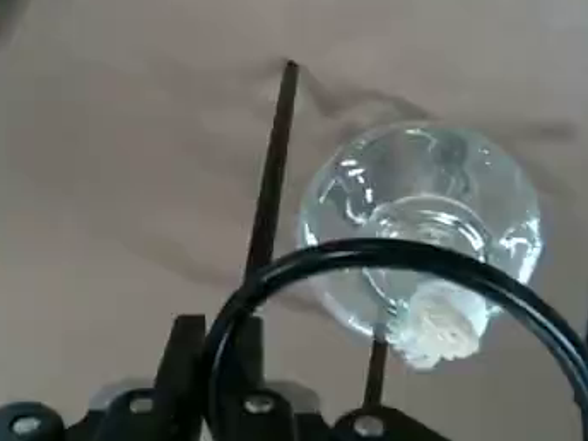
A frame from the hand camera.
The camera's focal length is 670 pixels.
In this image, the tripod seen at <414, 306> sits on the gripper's right.
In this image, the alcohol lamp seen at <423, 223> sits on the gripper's right.
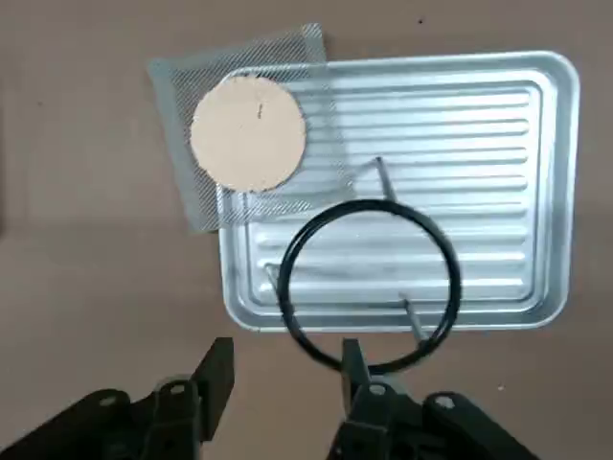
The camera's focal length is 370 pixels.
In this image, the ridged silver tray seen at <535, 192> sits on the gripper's right.
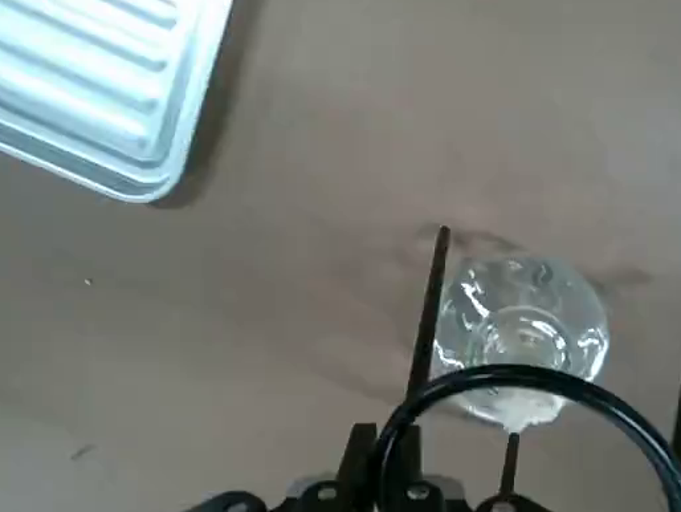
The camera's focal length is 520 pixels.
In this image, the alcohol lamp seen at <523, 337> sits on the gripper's right.
